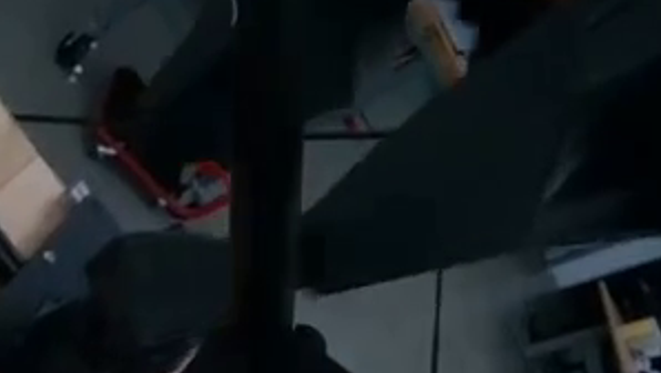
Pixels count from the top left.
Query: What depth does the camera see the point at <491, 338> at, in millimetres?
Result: It's roughly 4807 mm from the lens.
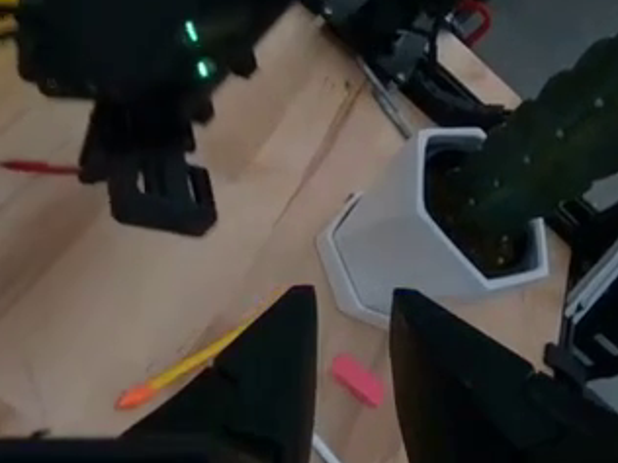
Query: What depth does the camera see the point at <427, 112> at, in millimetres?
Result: It's roughly 735 mm from the lens.
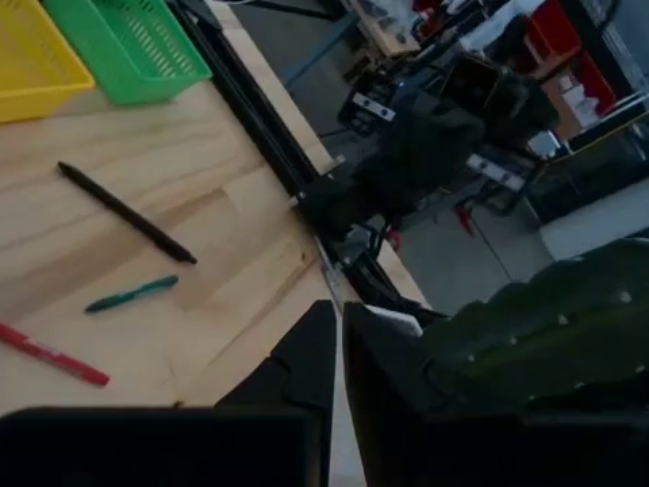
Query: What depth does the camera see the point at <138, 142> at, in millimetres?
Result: It's roughly 437 mm from the lens.
